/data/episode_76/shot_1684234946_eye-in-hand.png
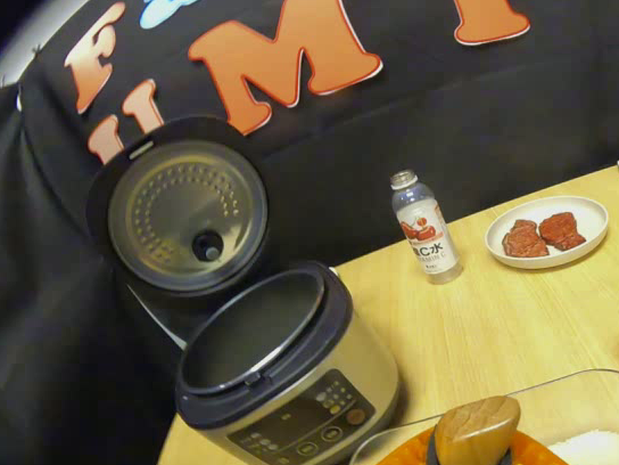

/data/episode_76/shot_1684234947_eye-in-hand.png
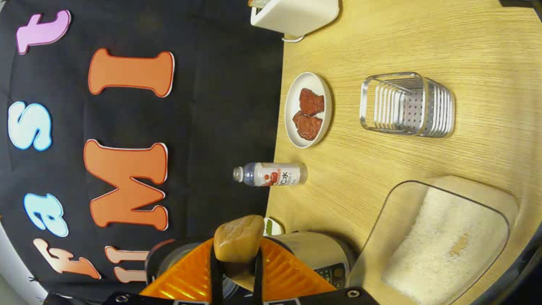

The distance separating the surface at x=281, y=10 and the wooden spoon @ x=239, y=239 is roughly 19 inches.
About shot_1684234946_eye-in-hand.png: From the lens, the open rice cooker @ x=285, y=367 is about 10 inches away.
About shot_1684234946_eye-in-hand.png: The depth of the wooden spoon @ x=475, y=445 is 3 inches.
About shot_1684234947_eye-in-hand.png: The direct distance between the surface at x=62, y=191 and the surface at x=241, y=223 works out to 34 inches.
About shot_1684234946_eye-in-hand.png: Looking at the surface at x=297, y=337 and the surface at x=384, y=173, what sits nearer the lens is the surface at x=297, y=337.
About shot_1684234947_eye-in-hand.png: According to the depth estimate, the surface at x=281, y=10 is 15 inches from the camera.
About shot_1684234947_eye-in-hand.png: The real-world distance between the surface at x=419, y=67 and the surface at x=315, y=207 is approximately 17 inches.
